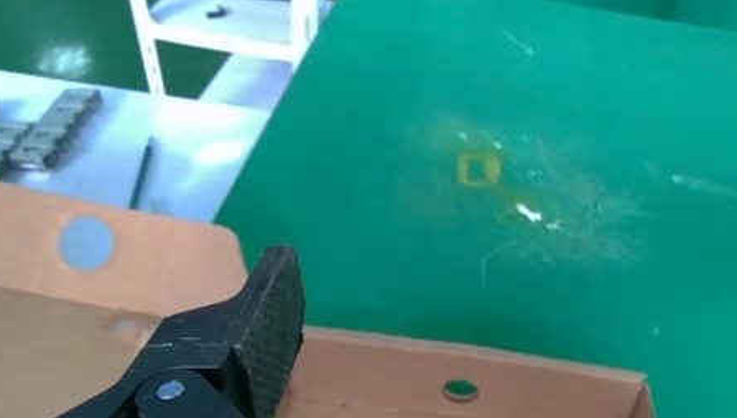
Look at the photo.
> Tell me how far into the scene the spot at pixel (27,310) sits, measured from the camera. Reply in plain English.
The camera sees the spot at pixel (27,310) at a depth of 347 mm.
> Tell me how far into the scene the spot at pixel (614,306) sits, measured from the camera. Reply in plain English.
The camera sees the spot at pixel (614,306) at a depth of 426 mm.
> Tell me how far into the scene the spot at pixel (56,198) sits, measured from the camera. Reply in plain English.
The camera sees the spot at pixel (56,198) at a depth of 355 mm.
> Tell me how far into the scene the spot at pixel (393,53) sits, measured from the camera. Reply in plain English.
The camera sees the spot at pixel (393,53) at a depth of 634 mm.
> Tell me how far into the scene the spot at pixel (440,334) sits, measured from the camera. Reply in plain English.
The camera sees the spot at pixel (440,334) at a depth of 408 mm.
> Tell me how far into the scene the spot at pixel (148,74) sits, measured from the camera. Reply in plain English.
The camera sees the spot at pixel (148,74) at a depth of 1627 mm.
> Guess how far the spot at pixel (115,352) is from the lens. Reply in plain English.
The range from the camera to the spot at pixel (115,352) is 334 mm.
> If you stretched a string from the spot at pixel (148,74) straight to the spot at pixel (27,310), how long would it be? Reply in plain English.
The Euclidean distance from the spot at pixel (148,74) to the spot at pixel (27,310) measures 1358 mm.
